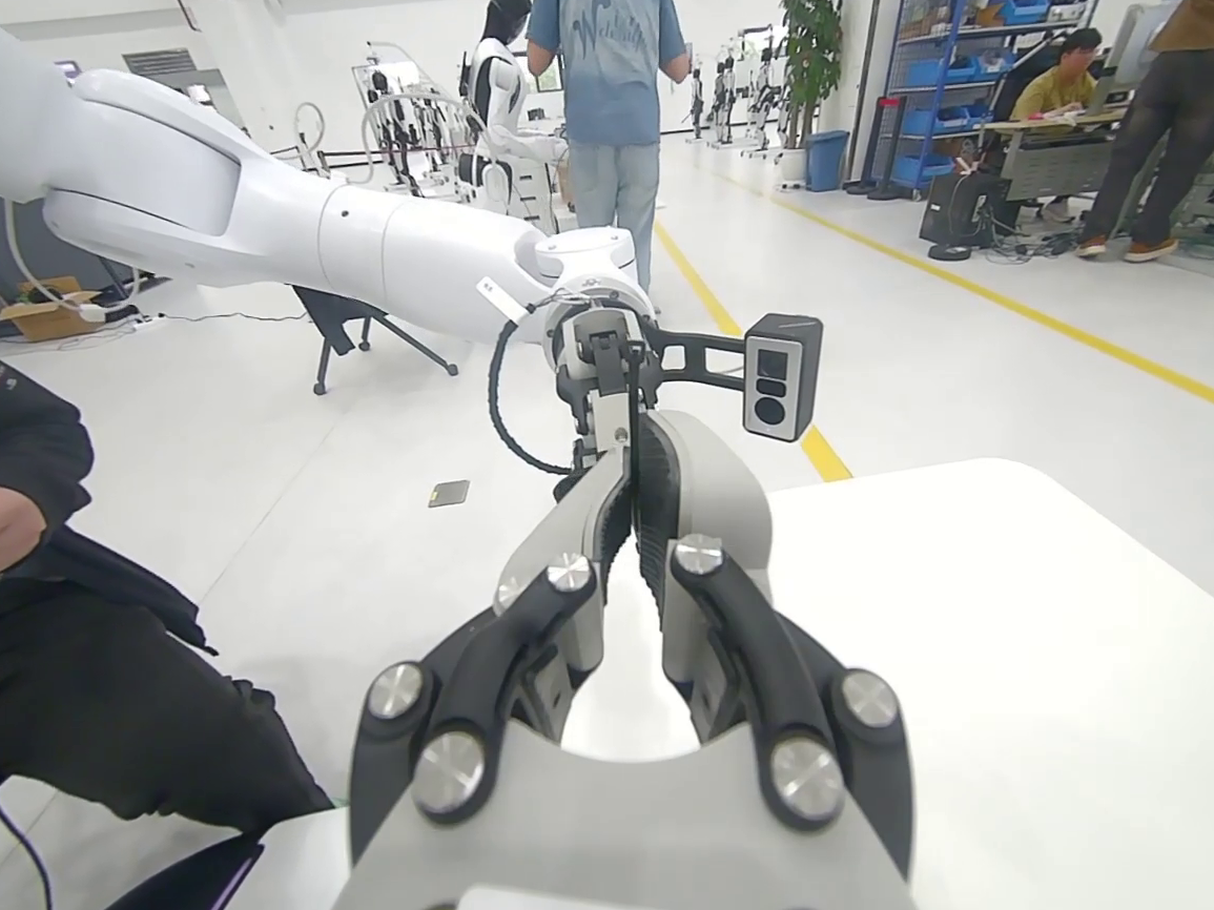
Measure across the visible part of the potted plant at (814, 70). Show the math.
Real span ≈ 46.6 cm
Edge pixels: (786, 70), (838, 71)
Span in pixels = √((838 - 786)² + (71 - 70)²) = 52 px
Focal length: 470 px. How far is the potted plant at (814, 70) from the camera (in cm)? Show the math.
Depth = focal length · real span / span in pixels = 470 · 46.6 / 52 = 421.2 cm
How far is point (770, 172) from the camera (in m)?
5.466
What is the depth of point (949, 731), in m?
0.342
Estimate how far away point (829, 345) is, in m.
2.249
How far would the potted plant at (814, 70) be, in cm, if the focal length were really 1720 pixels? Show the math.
Depth = focal length · real span / span in pixels = 1720 · 46.6 / 52 = 1541.4 cm
